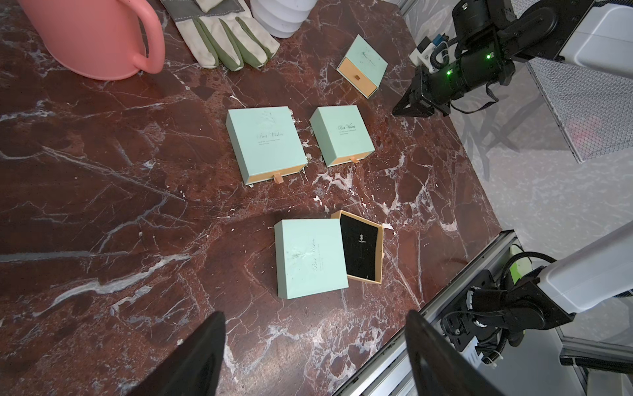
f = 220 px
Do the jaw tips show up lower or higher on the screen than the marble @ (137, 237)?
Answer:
lower
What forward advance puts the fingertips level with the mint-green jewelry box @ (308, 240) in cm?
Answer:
18.3 cm
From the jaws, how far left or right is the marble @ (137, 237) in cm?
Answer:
left: 19.9 cm
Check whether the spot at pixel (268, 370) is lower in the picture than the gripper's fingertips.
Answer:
yes
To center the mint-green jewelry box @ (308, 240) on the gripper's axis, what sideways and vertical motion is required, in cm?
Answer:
left: 0.8 cm, down: 9.7 cm
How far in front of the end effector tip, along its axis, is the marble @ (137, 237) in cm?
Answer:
14.0 cm
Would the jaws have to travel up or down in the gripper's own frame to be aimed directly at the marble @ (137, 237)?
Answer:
down
